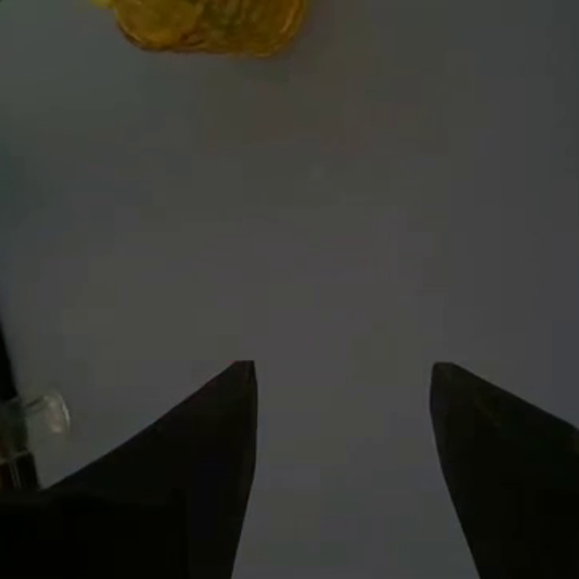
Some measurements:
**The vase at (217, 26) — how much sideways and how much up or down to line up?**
left 46 mm and up 84 mm

